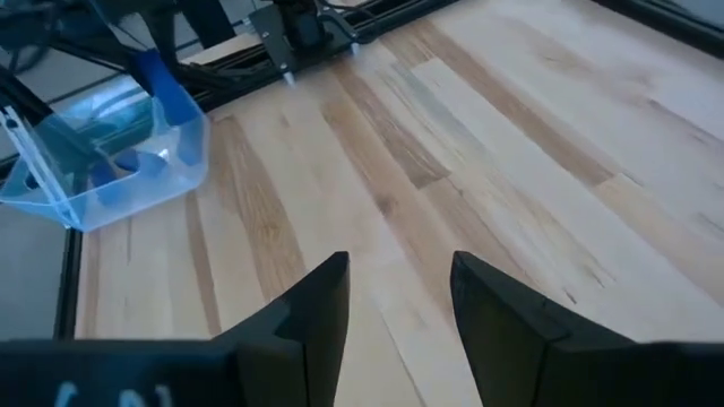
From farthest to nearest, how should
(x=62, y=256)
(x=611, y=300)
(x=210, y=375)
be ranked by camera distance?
(x=62, y=256)
(x=611, y=300)
(x=210, y=375)

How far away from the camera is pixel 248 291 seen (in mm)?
346

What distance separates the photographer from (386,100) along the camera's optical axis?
46.4cm

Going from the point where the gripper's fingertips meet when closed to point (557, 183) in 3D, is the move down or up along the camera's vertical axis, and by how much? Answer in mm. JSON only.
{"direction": "up", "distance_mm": 38}

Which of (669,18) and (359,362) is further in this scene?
(669,18)

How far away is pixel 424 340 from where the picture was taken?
0.946 feet

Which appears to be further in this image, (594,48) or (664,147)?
(594,48)

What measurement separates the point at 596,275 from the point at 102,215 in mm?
513

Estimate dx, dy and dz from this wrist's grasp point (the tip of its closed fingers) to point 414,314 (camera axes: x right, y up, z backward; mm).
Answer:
(28, -71, -193)

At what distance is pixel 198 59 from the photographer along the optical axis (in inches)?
23.35

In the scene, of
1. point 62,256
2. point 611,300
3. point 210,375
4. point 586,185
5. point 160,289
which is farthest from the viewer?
point 62,256

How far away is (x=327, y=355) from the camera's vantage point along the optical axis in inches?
2.93

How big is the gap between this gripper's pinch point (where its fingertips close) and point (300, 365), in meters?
0.058

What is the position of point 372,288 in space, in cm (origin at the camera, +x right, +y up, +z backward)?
(0.5, -7.3, -32.2)

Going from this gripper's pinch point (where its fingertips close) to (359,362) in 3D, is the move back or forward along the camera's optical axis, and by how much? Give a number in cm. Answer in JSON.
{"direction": "forward", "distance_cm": 17.9}

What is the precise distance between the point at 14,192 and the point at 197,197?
8.67 inches

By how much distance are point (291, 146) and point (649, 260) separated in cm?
37.2

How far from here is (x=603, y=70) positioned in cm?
41.9

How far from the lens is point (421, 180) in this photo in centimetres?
38.0

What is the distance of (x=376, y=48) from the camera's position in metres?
0.536

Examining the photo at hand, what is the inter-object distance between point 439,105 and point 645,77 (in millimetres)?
224

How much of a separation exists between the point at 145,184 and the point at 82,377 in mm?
445

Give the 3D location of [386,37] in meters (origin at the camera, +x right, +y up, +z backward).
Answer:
(0.028, 0.248, -0.547)

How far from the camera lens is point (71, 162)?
459 mm

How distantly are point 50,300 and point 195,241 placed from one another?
16.2cm

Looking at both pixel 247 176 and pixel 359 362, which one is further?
pixel 247 176

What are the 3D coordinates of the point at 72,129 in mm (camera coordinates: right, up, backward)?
(-368, 94, -456)
